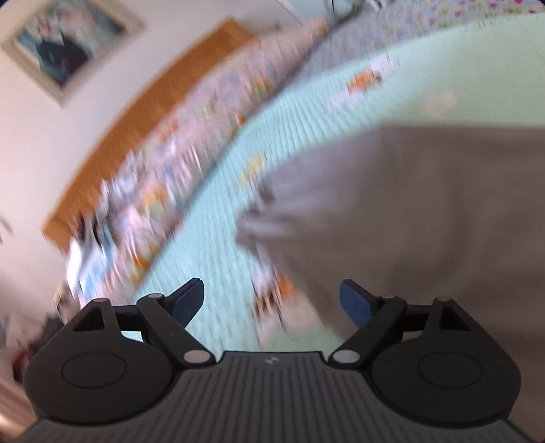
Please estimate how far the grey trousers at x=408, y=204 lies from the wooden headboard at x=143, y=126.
135.7cm

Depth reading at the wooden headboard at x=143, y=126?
115.8cm

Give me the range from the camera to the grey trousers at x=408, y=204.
19.5cm

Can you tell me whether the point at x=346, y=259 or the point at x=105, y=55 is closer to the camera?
the point at x=346, y=259

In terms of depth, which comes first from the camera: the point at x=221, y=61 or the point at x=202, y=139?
the point at x=202, y=139

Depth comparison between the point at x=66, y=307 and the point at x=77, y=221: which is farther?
the point at x=77, y=221

